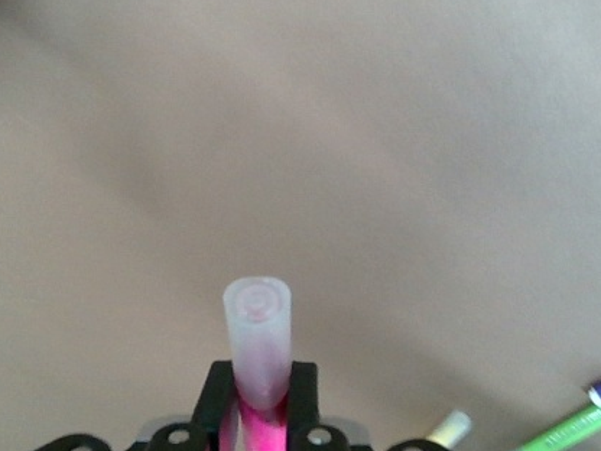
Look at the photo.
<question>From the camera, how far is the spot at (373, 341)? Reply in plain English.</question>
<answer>Along the camera's viewing axis, the spot at (373, 341) is 40.9 cm out.</answer>
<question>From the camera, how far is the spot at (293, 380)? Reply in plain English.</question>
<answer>Along the camera's viewing axis, the spot at (293, 380) is 14.9 cm out.</answer>
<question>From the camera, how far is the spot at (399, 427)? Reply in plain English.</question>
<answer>Along the camera's viewing axis, the spot at (399, 427) is 46.3 cm out.</answer>
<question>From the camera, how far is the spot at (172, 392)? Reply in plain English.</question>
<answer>Along the camera's viewing axis, the spot at (172, 392) is 44.1 cm out.</answer>
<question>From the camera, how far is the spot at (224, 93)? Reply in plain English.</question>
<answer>Along the camera's viewing axis, the spot at (224, 93) is 30.5 cm out.</answer>
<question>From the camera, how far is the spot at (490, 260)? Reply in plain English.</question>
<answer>Along the camera's viewing axis, the spot at (490, 260) is 36.8 cm out.</answer>
